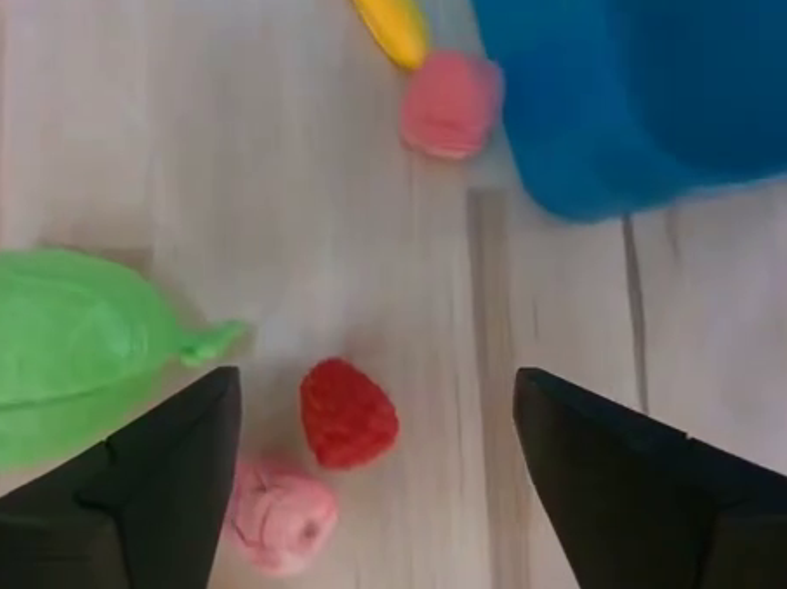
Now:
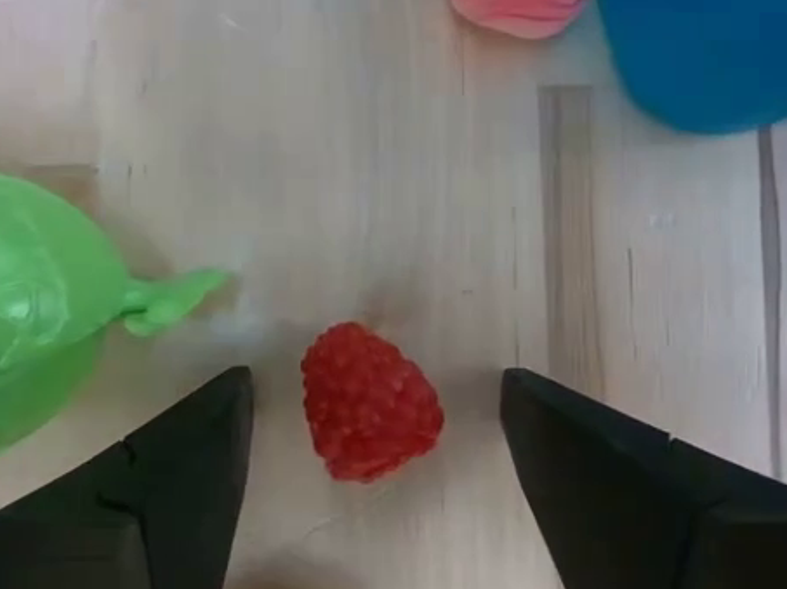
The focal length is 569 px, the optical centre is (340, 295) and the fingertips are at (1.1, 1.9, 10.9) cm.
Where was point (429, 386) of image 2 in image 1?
[389, 402]
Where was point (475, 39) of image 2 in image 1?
[421, 157]
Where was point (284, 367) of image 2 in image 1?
[288, 390]
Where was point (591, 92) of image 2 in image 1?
[505, 194]
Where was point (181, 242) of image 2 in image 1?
[212, 300]
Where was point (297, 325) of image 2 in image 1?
[297, 360]
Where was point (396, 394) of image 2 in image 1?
[364, 405]
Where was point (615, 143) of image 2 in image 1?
[522, 228]
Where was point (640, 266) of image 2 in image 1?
[542, 316]
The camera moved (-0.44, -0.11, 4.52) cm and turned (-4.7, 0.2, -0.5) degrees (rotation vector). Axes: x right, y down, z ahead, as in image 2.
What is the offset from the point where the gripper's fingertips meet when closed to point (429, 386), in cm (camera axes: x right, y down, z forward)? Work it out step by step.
In image 1: (389, 402)
Lens distortion: small
Without the rotation = (389, 402) rotated by (4.7, -0.2, 0.5) degrees = (386, 355)
Disparity in x = 386 - 429 = -43 px
Pixels from centre = 386 - 340 = 46 px
Depth = (focal length * move right - pixels from centre * move ahead) / disparity = (569 * (-0.44) - 46 * 4.52) / (-43) = (-250.36 - 207.92) / (-43) = -458.28 / (-43) = 10.7 cm
Right of the camera = (x - centre x) * depth / focal length = (429 - 340) * 10.7 / 569 = 1.7 cm
Down from the camera = (y - centre y) * depth / focal length = (386 - 295) * 10.7 / 569 = 1.7 cm
Offset = (right, down, depth) - fingertips = (1.7, 1.7, 10.7) - (1.1, 1.9, 10.9) = (0.6, -0.2, -0.2) cm
Between the fingers? yes
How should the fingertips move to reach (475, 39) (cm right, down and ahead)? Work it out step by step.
In image 1: (421, 157)
Lens distortion: small
Without the rotation = (421, 157) rotated by (4.7, -0.2, 0.5) degrees = (422, 107)
Disparity in y = 107 - 39 = 68 px
Pixels from centre = 107 - 295 = -188 px
Depth = (focal length * move down - pixels from centre * move ahead) / disparity = (569 * (-0.11) - (-188) * 4.52) / 68 = (-62.59 - (-849.76)) / 68 = 787.17 / 68 = 11.6 cm
Right of the camera = (x - centre x) * depth / focal length = (475 - 340) * 11.6 / 569 = 2.8 cm
Down from the camera = (y - centre y) * depth / focal length = (39 - 295) * 11.6 / 569 = -5.2 cm
Offset = (right, down, depth) - fingertips = (2.8, -5.2, 11.6) - (1.1, 1.9, 10.9) = (1.7, -7.1, 0.7) cm
Between the fingers? no
